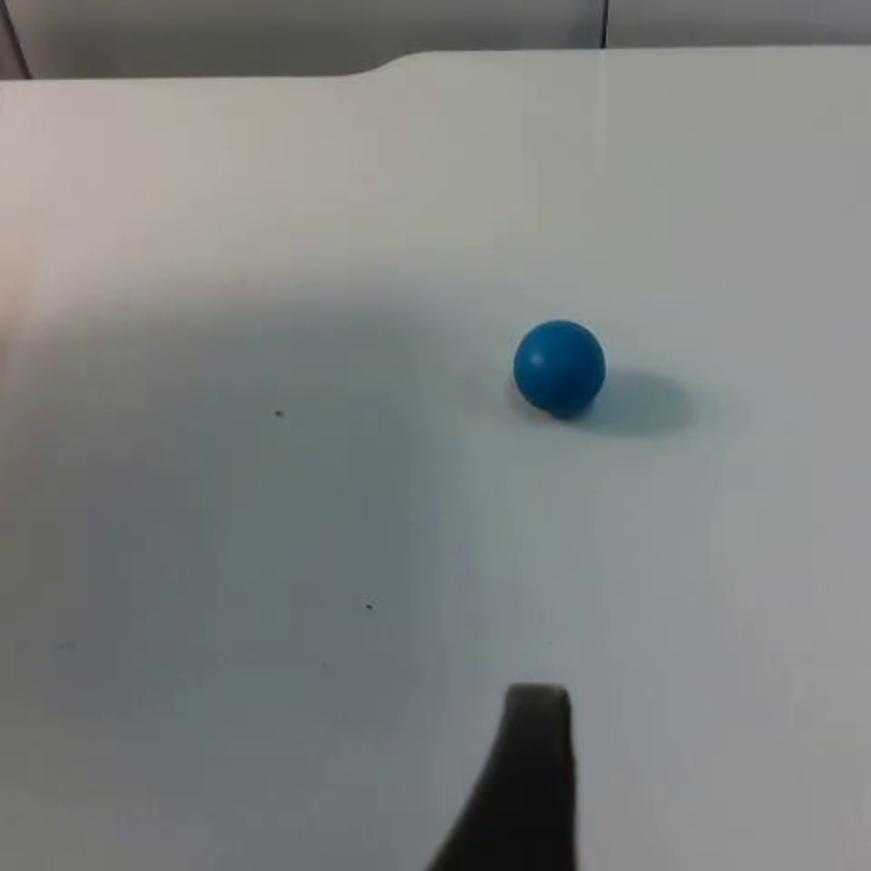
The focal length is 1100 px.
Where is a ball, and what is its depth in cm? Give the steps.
Location: (559, 365)
Edge pixels: (517, 346), (602, 388)
Apparent span = √((602 - 517)² + (388 - 346)²) = 95 px
Physical span ≈ 4.3 cm
Depth = focal length · physical span / apparent span = 1100 · 4.3 / 95 = 49.8 cm
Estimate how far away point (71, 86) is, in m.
0.718
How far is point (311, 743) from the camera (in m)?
0.418
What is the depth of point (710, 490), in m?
0.496
